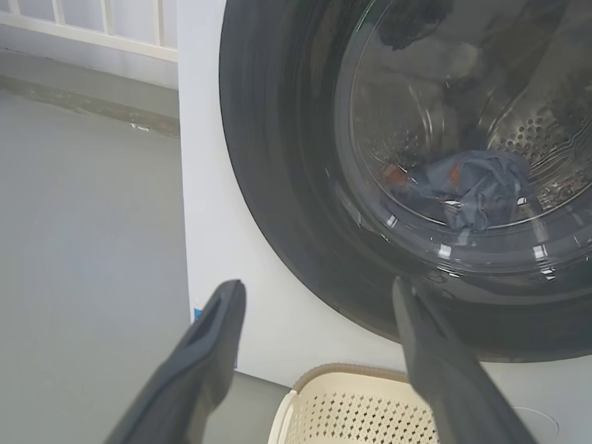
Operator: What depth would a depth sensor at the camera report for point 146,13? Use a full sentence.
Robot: The estimated depth of point 146,13 from the camera is 100 cm.
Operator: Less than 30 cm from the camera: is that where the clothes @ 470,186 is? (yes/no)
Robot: No.
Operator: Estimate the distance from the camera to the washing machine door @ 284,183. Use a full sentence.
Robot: The washing machine door @ 284,183 has a depth from the camera of 34 cm.
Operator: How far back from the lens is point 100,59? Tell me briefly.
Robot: The depth of point 100,59 is 113 cm.
